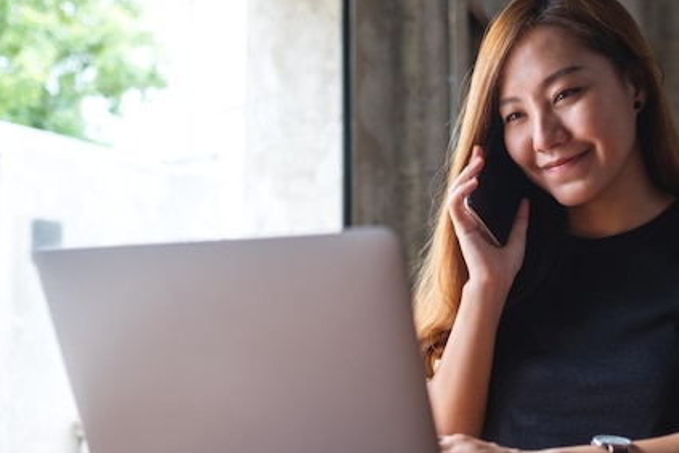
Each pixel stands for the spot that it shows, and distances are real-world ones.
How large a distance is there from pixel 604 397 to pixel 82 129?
5476 millimetres

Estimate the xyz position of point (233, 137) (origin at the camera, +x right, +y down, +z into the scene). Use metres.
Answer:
(-0.48, -0.41, 4.24)

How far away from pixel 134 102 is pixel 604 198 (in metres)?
5.24

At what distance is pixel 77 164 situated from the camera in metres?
5.82

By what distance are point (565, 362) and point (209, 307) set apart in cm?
72

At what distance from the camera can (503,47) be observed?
1.42m

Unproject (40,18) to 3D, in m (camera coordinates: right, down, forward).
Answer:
(-1.77, -1.23, 5.58)

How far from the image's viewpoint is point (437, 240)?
151 centimetres

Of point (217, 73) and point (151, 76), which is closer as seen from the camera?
point (217, 73)

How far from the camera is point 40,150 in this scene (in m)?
5.31

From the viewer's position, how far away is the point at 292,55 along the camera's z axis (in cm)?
328

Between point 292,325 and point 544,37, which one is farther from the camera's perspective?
point 544,37

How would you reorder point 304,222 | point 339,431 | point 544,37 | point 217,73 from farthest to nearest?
point 217,73 > point 304,222 > point 544,37 > point 339,431

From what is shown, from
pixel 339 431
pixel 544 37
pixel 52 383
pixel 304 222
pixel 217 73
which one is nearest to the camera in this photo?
pixel 339 431

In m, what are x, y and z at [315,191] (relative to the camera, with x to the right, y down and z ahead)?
(-0.08, -0.12, 3.14)

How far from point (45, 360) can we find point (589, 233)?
4.83 meters

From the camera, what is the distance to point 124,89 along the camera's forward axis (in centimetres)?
642

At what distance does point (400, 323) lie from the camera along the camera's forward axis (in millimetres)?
633

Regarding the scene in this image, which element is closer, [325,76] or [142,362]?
[142,362]

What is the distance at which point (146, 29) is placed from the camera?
661 cm

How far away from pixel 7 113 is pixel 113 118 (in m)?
1.09

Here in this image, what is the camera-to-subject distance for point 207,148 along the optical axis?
4765 millimetres

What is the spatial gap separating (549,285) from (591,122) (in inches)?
10.1
